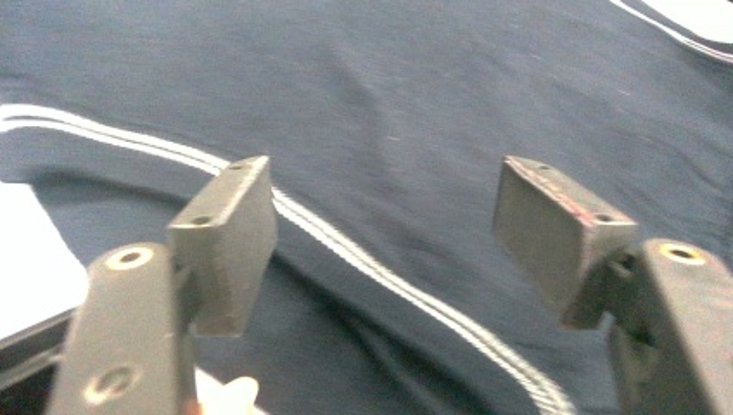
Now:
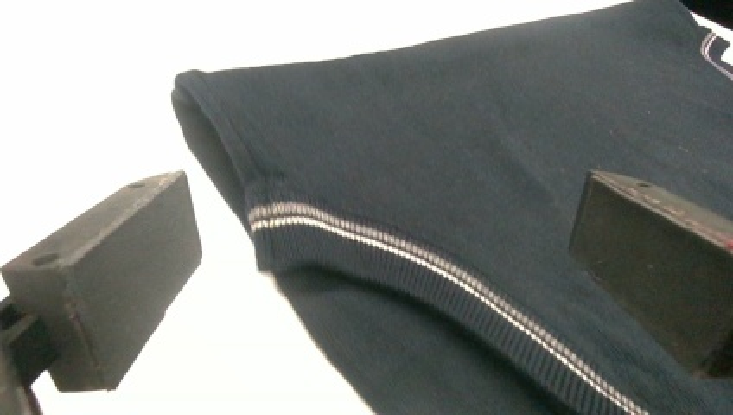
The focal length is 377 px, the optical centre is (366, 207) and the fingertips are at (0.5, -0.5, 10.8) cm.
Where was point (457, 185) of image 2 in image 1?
[274, 96]
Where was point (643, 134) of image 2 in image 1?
[501, 44]
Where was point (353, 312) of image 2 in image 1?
[120, 220]
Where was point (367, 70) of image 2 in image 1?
out of view
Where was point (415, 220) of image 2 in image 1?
[210, 128]
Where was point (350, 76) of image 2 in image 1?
out of view
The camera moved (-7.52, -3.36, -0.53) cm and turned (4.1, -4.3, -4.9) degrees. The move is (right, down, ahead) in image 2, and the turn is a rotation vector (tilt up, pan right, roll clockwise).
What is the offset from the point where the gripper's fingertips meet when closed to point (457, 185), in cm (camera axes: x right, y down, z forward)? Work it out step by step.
In image 1: (274, 96)
Lens distortion: small
Without the rotation = (274, 96) rotated by (-4.1, 4.3, 4.9) degrees = (313, 120)
Disparity in x = 313 - 457 = -144 px
Pixels from centre = 313 - 366 = -53 px
Depth = (focal length * move right - pixels from centre * move ahead) / disparity = (377 * (-7.52) - (-53) * (-0.53)) / (-144) = (-2835.04 - 28.09) / (-144) = -2863.13 / (-144) = 19.9 cm
Right of the camera = (x - centre x) * depth / focal length = (457 - 366) * 19.9 / 377 = 4.8 cm
Down from the camera = (y - centre y) * depth / focal length = (185 - 207) * 19.9 / 377 = -1.2 cm
From the fingertips = (right, down, depth) - fingertips = (4.8, -1.2, 19.9) - (0.5, -0.5, 10.8) = (4.3, -0.7, 9.1) cm
Would the fingertips close on that exact spot? no
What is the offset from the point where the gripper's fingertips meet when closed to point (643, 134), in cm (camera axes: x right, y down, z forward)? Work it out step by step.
In image 1: (501, 44)
Lens distortion: small
Without the rotation = (501, 44) rotated by (-4.1, 4.3, 4.9) degrees = (542, 84)
Disparity in x = 542 - 643 = -101 px
Pixels from centre = 542 - 366 = 176 px
Depth = (focal length * move right - pixels from centre * move ahead) / disparity = (377 * (-7.52) - 176 * (-0.53)) / (-101) = (-2835.04 - (-93.28)) / (-101) = -2741.76 / (-101) = 27.1 cm
Right of the camera ~ 20.2 cm
Down from the camera ~ -5.4 cm
From the fingertips = (right, down, depth) - fingertips = (20.2, -5.4, 27.1) - (0.5, -0.5, 10.8) = (19.7, -4.9, 16.3) cm
Would the fingertips close on that exact spot? no
